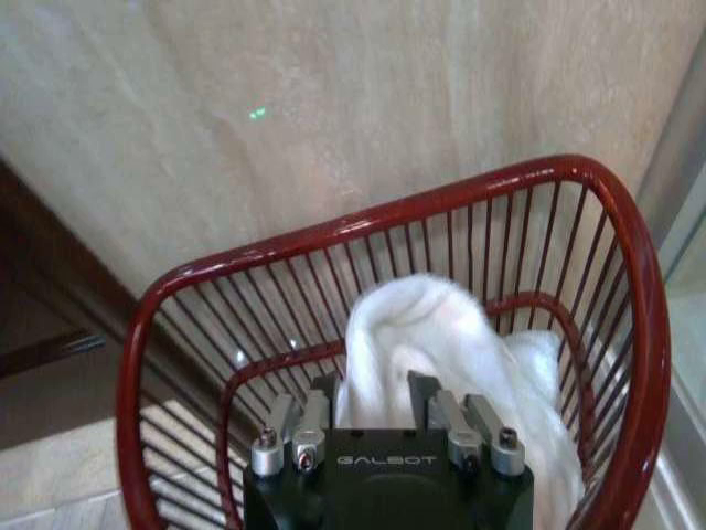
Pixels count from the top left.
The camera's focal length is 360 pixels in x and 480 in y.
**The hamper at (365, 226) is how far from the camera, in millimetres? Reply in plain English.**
In camera coordinates, the hamper at (365, 226) has a depth of 289 mm.

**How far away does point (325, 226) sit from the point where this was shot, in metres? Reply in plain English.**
In this image, the depth of point (325, 226) is roughly 0.296 m.

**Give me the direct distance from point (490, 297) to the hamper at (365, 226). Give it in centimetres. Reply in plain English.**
distance from point (490, 297) to the hamper at (365, 226) is roughly 16.8 cm

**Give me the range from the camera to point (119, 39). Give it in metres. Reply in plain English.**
The estimated depth of point (119, 39) from the camera is 0.218 m.

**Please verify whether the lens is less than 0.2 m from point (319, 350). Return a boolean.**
false

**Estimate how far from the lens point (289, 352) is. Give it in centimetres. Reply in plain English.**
The distance between the lens and point (289, 352) is 40.0 cm.

